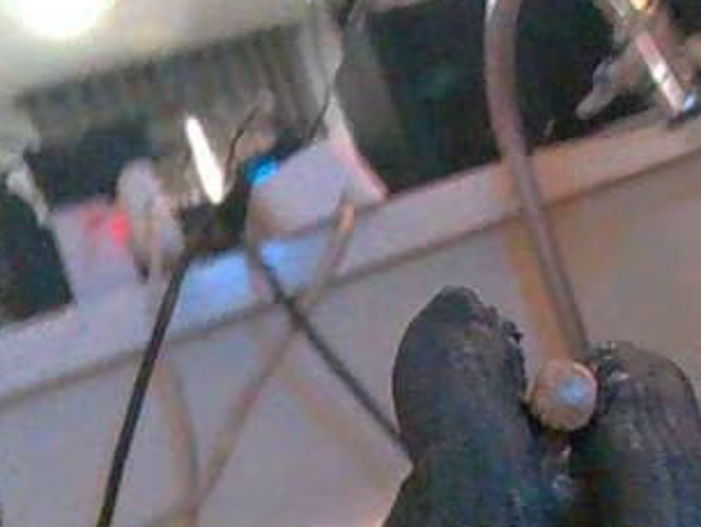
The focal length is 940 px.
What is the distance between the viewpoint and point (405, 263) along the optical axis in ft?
2.072

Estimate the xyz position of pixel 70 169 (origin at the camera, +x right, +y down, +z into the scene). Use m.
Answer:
(-0.178, -0.058, 0.633)

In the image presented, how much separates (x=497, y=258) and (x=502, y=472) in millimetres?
581

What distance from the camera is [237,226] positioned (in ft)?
1.971

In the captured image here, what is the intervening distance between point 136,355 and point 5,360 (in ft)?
0.234

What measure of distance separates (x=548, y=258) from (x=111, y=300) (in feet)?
0.885

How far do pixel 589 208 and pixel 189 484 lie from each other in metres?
0.333

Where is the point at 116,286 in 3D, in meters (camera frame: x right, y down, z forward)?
(-0.148, 0.017, 0.622)

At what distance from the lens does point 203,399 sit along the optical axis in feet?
1.912

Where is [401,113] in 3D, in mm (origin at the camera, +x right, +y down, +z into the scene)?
(40, -112, 724)

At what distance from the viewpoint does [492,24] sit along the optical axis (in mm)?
554

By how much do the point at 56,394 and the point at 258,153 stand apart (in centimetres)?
19.2

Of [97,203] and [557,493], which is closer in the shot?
[557,493]

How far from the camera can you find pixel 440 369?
0.092 meters

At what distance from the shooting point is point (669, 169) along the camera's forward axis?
0.675m

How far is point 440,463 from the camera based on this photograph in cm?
7.5

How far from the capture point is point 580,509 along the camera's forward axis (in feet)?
0.278

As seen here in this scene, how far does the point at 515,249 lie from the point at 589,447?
569 millimetres

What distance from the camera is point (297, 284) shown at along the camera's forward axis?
1.916ft
